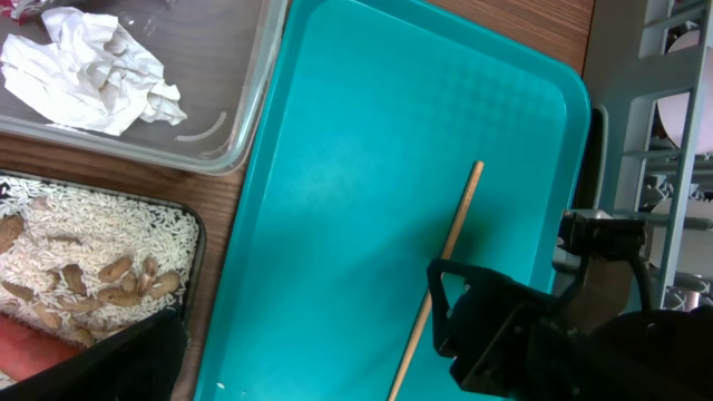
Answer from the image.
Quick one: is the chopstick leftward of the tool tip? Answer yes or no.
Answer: No.
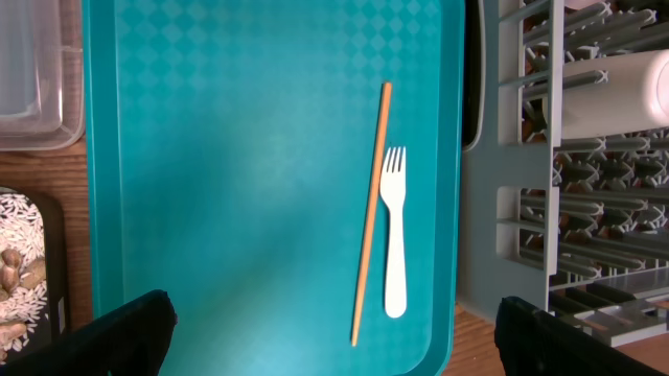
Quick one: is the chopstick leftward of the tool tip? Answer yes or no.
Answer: No.
